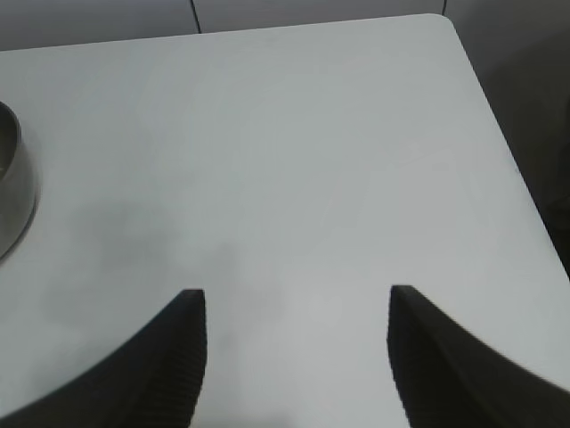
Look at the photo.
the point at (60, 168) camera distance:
17.3 inches.
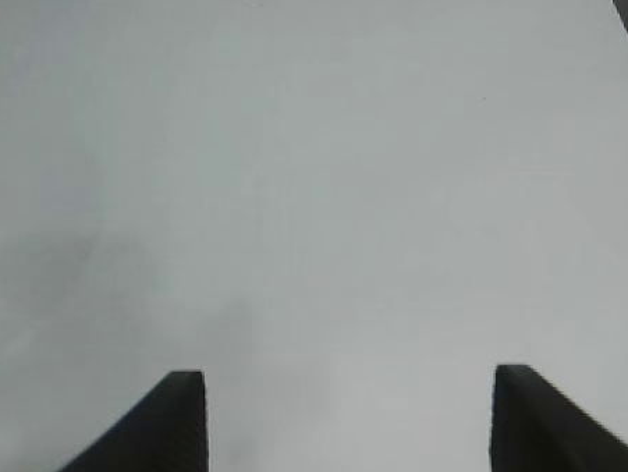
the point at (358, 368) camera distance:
13.7 inches.
